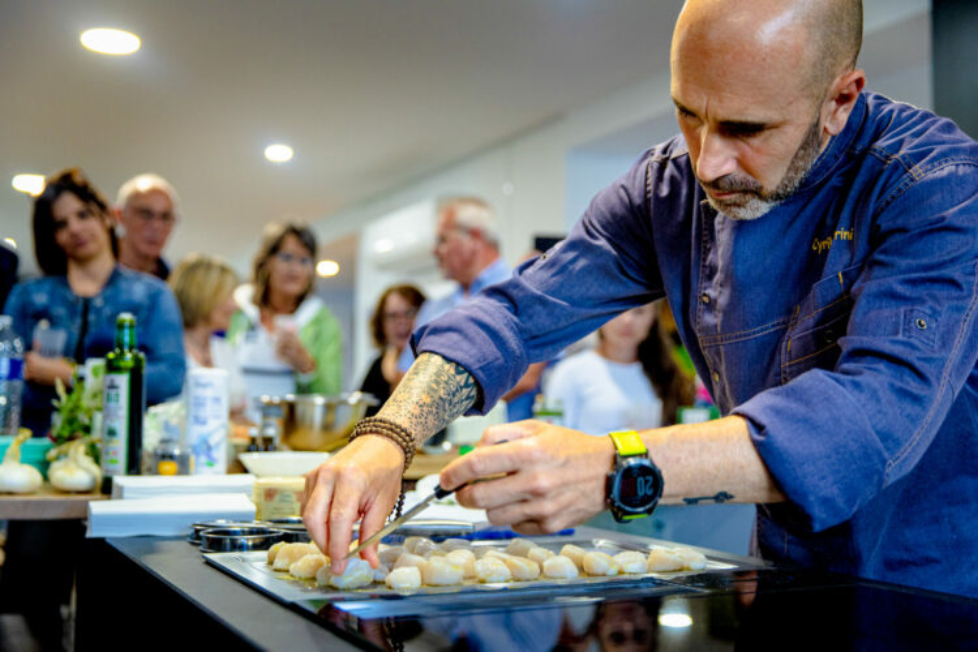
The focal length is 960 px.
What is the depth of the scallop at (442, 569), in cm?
76.7
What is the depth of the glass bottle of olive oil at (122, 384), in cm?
149.6
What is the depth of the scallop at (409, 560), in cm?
80.1
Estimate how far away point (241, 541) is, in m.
0.944
